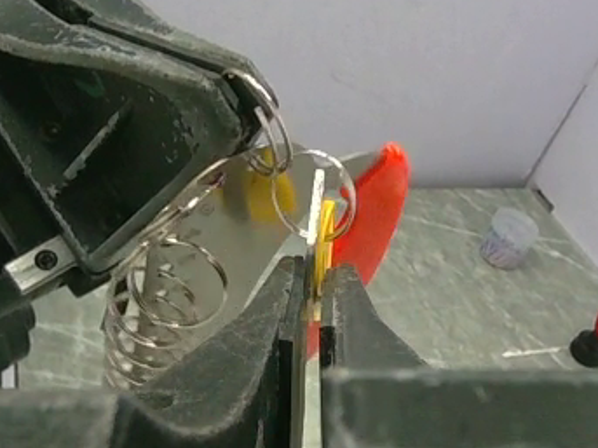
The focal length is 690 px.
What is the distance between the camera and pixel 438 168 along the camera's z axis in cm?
95.6

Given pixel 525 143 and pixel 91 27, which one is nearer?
pixel 91 27

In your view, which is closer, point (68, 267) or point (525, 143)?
point (68, 267)

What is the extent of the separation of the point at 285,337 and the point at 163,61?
0.08 meters

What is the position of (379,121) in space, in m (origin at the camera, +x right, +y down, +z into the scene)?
(0.102, -0.130, 0.860)

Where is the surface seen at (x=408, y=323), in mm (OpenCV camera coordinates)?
(119, 107, 739)

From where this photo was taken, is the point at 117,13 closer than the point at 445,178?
Yes

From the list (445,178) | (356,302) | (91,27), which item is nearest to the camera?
(356,302)

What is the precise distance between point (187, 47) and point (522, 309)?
2.382ft

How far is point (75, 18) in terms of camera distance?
0.18 m

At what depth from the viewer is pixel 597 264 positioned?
3.018 feet

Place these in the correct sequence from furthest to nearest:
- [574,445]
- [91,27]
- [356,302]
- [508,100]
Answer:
1. [508,100]
2. [91,27]
3. [356,302]
4. [574,445]

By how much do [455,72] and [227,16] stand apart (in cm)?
30.6

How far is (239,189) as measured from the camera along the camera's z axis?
0.549 feet

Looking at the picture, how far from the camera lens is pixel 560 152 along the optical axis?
97.7cm

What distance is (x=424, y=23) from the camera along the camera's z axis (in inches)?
30.53

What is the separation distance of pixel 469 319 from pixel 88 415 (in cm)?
76.9

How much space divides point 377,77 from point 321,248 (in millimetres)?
690

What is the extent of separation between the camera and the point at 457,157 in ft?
3.13

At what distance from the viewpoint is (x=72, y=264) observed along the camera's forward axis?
194mm

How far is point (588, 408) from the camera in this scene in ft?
0.11

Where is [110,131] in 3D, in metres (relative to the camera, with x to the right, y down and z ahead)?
(-0.047, -0.023, 0.176)

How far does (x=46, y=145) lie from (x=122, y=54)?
50 millimetres
